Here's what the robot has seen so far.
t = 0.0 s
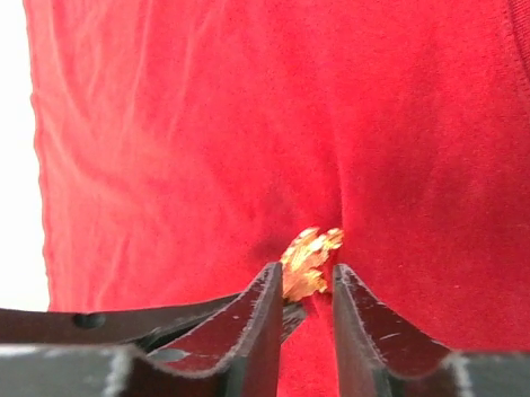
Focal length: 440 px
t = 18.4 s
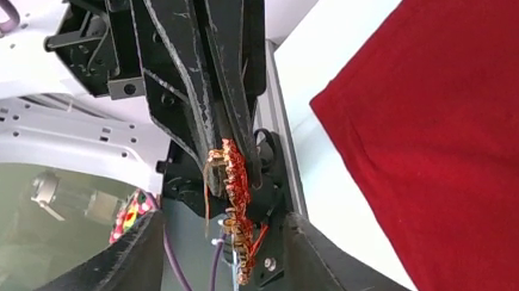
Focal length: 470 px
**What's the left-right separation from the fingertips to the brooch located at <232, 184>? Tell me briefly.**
About 0.1 inches right, I think.

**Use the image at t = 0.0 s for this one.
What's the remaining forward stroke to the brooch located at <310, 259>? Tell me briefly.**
0.7 inches.

